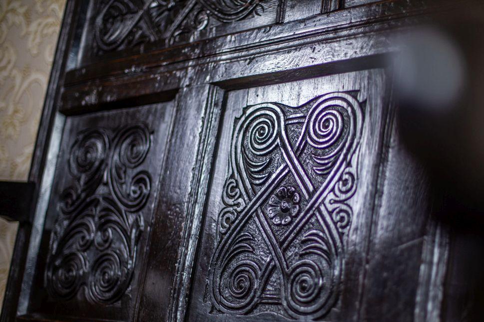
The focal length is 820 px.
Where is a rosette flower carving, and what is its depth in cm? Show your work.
Pixel: (283, 205)
Edges: (276, 224), (292, 186)
Size in the image = sqrt((292 - 276)^2 + (224 - 186)^2) = 41 px
Actual size ≈ 4.6 cm
Depth = focal length * actual size / size in the image = 820 * 4.6 / 41 = 92.0 cm
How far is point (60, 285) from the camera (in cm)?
106.4
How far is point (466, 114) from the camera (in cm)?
82.4
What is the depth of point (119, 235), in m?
1.03
